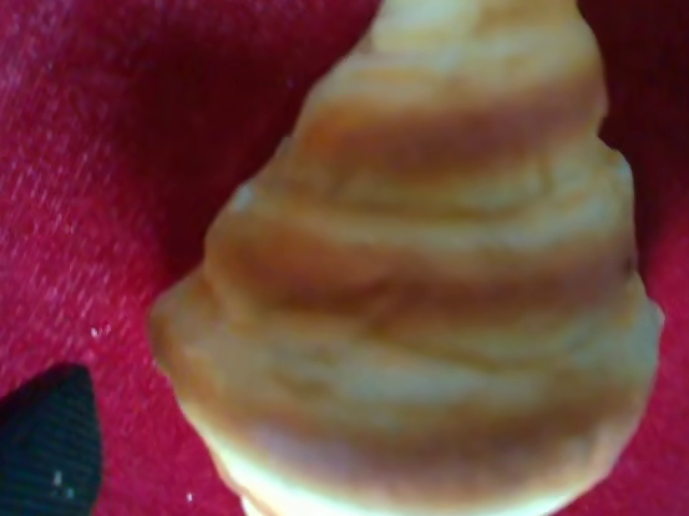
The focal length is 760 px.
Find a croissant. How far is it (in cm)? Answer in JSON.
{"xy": [426, 267], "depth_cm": 10.3}
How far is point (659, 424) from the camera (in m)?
0.176
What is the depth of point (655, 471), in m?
0.184
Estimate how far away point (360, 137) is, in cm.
10.4
